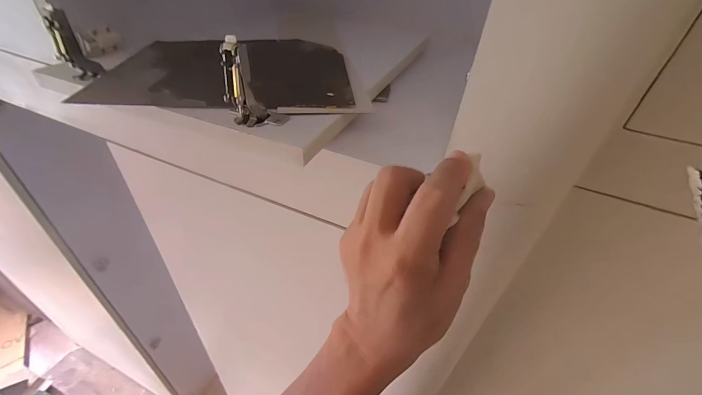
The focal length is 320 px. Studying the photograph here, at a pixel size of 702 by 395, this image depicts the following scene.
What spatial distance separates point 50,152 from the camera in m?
0.912

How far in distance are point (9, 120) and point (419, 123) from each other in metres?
1.018

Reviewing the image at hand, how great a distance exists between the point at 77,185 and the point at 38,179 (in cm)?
13.2

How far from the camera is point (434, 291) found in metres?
0.201

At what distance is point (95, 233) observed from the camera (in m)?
1.102

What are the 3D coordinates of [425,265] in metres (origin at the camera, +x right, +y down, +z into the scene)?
(0.044, 0.040, 0.188)

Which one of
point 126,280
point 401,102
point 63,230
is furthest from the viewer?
point 126,280

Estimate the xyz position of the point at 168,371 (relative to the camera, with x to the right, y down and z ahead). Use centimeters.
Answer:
(-90.5, 86.4, 158.6)

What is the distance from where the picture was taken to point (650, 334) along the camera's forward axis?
100.3 centimetres

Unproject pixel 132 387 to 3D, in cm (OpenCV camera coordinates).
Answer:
(-138.3, 120.5, 202.5)

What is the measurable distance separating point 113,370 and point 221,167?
94.65 inches

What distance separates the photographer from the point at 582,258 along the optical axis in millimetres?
1163

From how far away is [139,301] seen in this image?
1336 mm

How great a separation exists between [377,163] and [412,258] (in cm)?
15.3

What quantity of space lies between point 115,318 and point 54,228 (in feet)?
1.708

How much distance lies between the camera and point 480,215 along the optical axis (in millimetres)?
214

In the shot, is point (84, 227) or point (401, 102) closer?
point (401, 102)

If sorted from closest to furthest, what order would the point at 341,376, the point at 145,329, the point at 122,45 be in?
the point at 341,376
the point at 122,45
the point at 145,329

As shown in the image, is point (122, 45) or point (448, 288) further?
point (122, 45)

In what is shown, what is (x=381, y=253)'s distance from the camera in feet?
0.633

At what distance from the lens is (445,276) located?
0.207 metres

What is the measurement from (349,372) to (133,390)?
248.3cm

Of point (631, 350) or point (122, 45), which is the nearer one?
point (122, 45)
